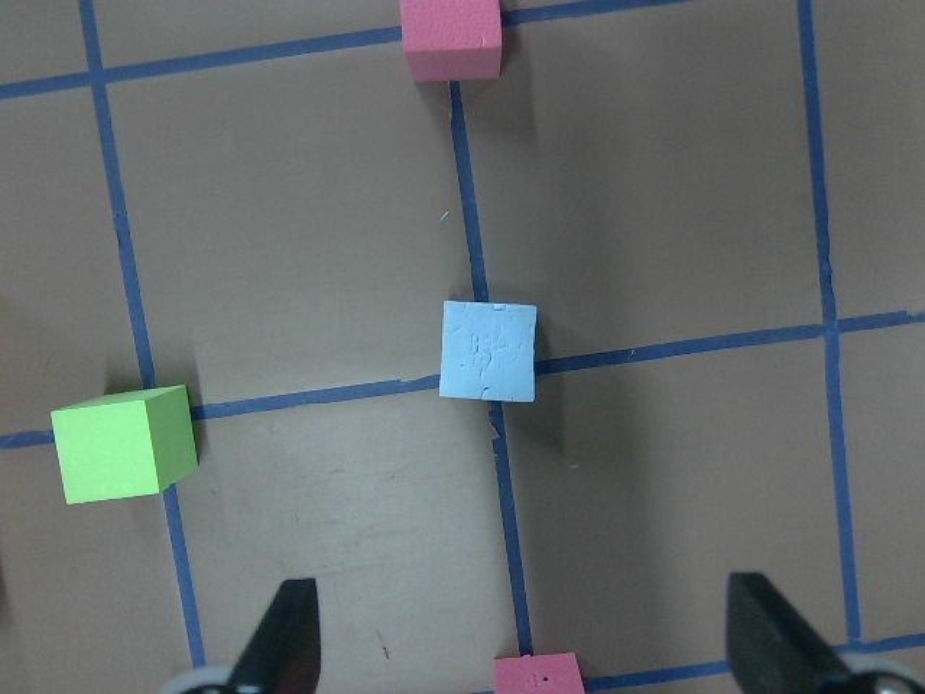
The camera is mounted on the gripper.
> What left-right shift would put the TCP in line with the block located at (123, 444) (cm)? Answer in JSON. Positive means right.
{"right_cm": -23}
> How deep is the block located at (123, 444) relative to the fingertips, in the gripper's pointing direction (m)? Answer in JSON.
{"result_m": 0.25}
